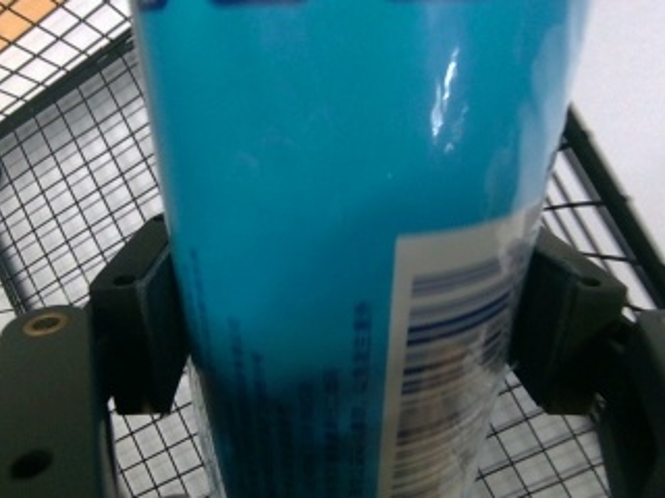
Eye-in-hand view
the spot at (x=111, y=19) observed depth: 7.5 inches.
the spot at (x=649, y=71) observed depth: 6.6 inches.
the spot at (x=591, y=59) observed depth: 6.7 inches.
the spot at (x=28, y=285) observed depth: 7.9 inches.
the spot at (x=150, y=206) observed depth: 7.6 inches.
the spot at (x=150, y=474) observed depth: 7.5 inches.
